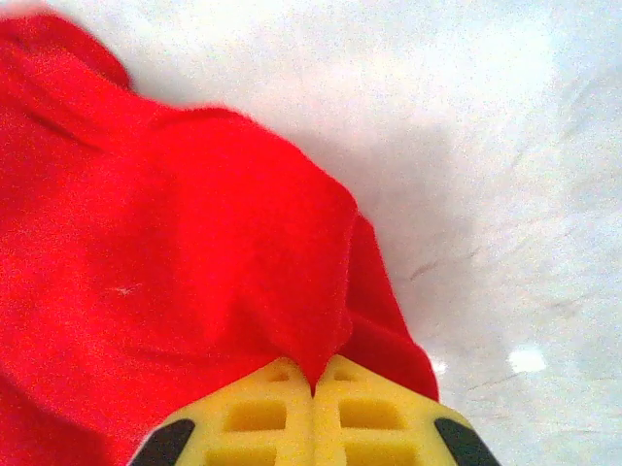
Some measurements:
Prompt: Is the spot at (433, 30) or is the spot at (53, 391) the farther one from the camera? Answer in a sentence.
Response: The spot at (53, 391) is more distant.

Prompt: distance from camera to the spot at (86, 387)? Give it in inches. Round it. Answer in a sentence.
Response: It's about 6in away.

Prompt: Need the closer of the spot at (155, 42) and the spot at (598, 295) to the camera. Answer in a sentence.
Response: The closer one is the spot at (598, 295).

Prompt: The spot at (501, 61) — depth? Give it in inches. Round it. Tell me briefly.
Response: 5in or so.

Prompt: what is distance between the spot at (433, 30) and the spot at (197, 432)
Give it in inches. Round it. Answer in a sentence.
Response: My estimate is 6in.

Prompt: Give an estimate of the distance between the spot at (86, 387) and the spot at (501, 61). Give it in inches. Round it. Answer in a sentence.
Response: The distance is about 8in.

